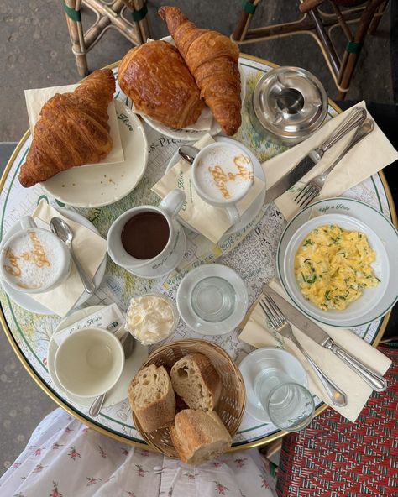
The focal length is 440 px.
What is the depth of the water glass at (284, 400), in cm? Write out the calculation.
Opposite edges: (267, 368), (300, 429)
Actual size ≈ 16.0 cm
Apparent size = √((300 - 267)² + (429 - 368)²) = 69 px
Distance = focal length × actual size / apparent size = 440 × 16.0 / 69 = 102.0 cm
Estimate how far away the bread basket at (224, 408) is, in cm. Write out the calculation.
Opposite edges: (177, 341), (177, 458)
Actual size ≈ 26.3 cm
Apparent size = 458 - 341 = 117 px
Distance = focal length × actual size / apparent size = 440 × 26.3 / 117 = 98.9 cm
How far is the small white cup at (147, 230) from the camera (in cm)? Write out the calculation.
Opposite edges: (166, 194), (166, 275)
Actual size ≈ 16.5 cm
Apparent size = 275 - 194 = 81 px
Distance = focal length × actual size / apparent size = 440 × 16.5 / 81 = 89.6 cm
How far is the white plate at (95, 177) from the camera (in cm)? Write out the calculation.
Opposite edges: (140, 121), (65, 204)
Actual size ≈ 26.6 cm
Apparent size = √((140 - 65)² + (204 - 121)²) = 112 px
Distance = focal length × actual size / apparent size = 440 × 26.6 / 112 = 104.5 cm
